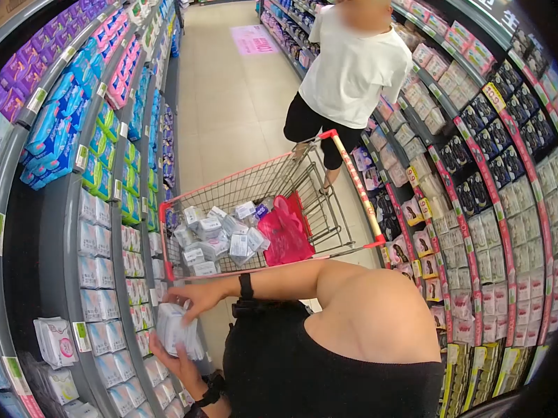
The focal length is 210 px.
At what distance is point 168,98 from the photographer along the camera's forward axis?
4.883 ft

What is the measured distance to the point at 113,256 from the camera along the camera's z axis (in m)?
0.541

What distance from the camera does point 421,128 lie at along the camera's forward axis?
90.2cm

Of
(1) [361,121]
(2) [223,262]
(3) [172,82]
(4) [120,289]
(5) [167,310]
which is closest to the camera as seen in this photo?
(5) [167,310]

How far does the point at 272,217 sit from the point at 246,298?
2.464 feet

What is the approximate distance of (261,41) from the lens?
2.036 metres

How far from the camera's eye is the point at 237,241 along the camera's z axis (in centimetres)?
91.8

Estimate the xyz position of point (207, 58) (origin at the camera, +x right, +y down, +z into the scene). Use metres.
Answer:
(-0.775, -1.710, 1.892)

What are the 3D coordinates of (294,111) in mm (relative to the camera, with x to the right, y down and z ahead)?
(97, -539, 1106)

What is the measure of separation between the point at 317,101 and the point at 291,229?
0.619 metres

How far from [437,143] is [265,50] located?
2.233 metres

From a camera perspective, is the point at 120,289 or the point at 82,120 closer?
the point at 82,120

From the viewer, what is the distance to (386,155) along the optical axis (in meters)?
1.268

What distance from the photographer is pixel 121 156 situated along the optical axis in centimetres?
67.7

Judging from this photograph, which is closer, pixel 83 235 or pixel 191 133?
pixel 83 235

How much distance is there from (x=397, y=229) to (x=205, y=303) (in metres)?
1.405

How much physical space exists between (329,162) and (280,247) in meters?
0.619

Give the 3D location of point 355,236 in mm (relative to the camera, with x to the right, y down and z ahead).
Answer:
(526, 190, 1400)

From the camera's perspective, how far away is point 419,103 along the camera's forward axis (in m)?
0.866

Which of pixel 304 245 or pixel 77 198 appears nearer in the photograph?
pixel 77 198

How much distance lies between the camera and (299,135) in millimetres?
1257

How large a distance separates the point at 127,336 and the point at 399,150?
1.579 metres

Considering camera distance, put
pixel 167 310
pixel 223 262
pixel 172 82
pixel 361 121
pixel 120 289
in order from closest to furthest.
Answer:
pixel 167 310
pixel 120 289
pixel 361 121
pixel 223 262
pixel 172 82
